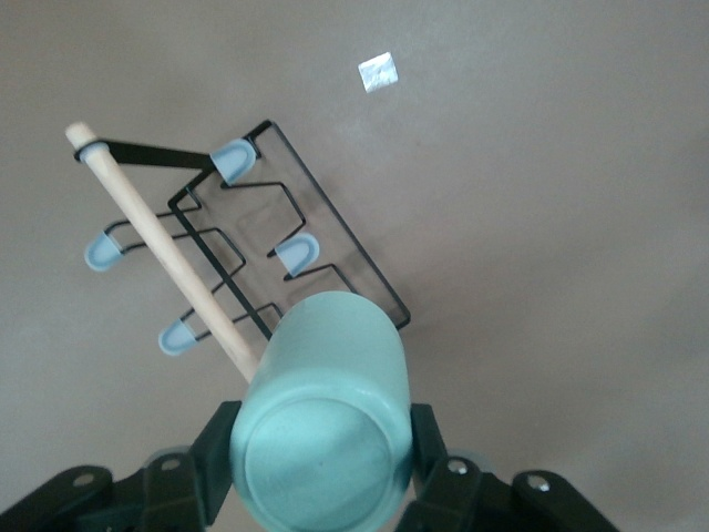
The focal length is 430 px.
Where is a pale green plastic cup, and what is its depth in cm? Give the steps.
Location: (321, 435)
Endpoints: (239, 411), (409, 411)
Span in the image = 409 - 239 = 170 px
Actual span ~ 5.1 cm
Depth = focal length * actual span / span in the image = 430 * 5.1 / 170 = 12.9 cm
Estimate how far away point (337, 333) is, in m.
0.16
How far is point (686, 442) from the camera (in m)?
0.40
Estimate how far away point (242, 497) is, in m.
0.13
